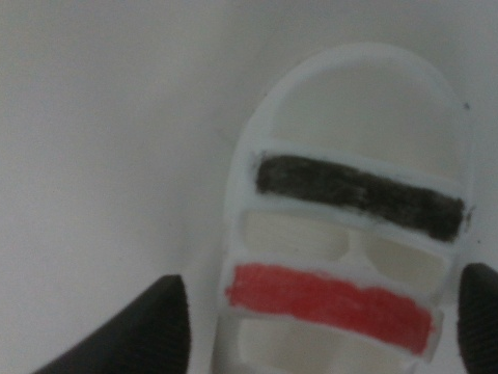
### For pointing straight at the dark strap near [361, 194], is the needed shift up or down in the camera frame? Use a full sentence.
In the wrist camera frame, the gripper points at the dark strap near [361, 194] by going up.

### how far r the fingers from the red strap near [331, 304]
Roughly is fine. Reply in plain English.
Distance from the fingertips to the red strap near [331, 304]: 3 centimetres.

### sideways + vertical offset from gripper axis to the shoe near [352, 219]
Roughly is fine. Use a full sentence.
Before approaching the shoe near [352, 219], the arm must first move 0 centimetres to the right and 3 centimetres up.

